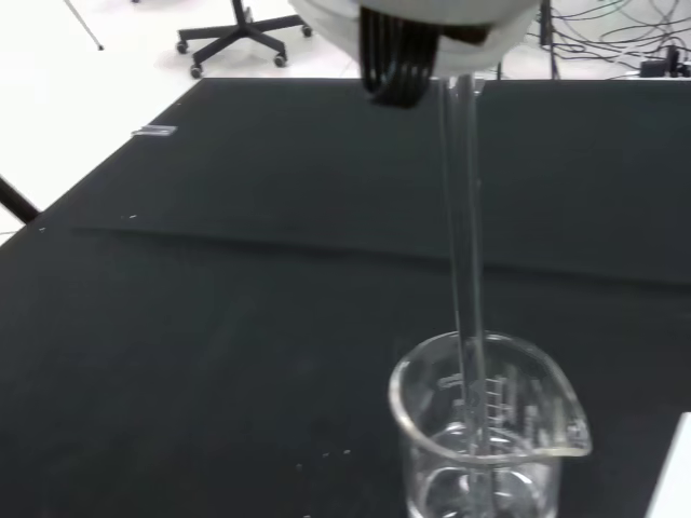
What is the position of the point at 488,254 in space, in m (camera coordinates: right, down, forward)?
(0.102, -0.004, 0.483)

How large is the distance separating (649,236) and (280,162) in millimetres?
332

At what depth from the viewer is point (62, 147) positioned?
2.52 m

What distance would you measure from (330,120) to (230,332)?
1.069 ft

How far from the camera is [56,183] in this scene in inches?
90.20

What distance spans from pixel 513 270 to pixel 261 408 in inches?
7.88

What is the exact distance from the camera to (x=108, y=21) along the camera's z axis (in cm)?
374.7

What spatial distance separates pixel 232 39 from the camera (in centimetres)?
293.6

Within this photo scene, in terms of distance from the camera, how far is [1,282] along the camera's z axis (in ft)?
1.73

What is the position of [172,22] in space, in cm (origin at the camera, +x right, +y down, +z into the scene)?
(-95.0, -128.4, 357.8)

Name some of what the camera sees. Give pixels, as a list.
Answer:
- glass rod [464,270]

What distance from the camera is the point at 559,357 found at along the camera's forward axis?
395mm

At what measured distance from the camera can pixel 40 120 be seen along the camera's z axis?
2.74 meters

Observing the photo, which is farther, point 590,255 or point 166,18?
point 166,18

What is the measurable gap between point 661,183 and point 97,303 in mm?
446

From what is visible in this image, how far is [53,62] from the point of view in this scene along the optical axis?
3290mm

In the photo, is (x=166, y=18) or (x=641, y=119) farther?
(x=166, y=18)

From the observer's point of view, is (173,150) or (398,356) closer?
(398,356)
